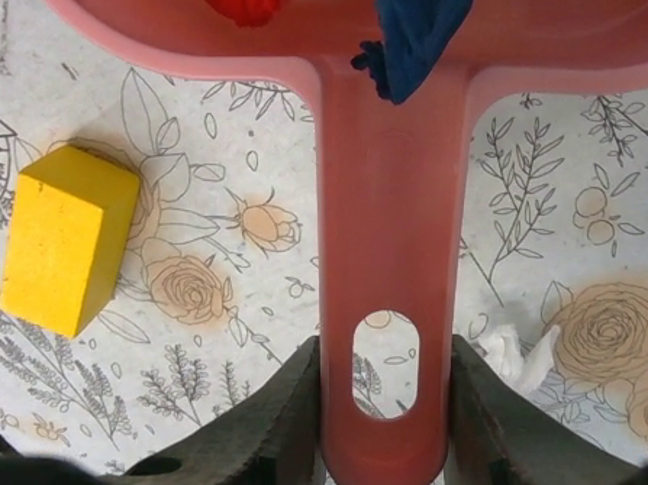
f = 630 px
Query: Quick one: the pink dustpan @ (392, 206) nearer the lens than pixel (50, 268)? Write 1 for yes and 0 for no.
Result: 1
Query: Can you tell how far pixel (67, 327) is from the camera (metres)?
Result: Depth: 0.201 m.
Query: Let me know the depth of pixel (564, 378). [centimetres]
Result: The depth is 20.8 cm.
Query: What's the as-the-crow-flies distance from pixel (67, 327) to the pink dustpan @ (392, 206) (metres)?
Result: Roughly 0.137 m in a straight line.
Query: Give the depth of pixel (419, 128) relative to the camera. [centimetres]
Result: 9.7 cm.
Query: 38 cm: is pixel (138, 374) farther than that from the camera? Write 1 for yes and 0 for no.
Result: 0
